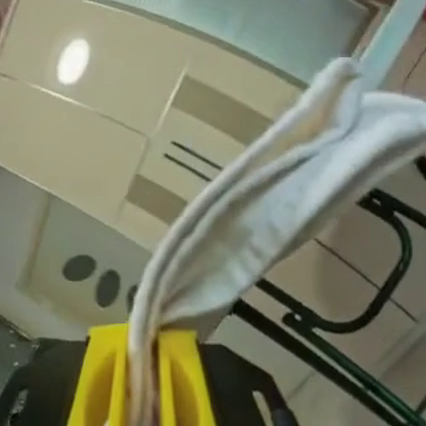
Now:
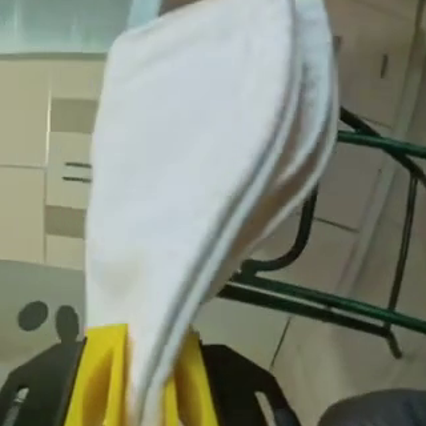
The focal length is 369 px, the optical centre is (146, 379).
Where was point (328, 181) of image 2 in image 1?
[415, 269]
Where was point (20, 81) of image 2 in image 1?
[159, 46]
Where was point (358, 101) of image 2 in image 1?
out of view
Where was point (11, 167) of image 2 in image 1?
[117, 123]
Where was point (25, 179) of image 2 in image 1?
[126, 140]
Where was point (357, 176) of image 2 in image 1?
out of view
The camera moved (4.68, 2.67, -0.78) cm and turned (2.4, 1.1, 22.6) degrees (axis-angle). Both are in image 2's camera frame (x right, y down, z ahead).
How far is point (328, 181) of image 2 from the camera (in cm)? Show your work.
Same point in image 1: (415, 269)
Lens distortion: too large to triangulate
Depth by eye ≈ 135.9 cm
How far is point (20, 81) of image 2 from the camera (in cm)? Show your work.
Same point in image 1: (159, 46)
Lens distortion: too large to triangulate
Depth by eye ≈ 124.2 cm
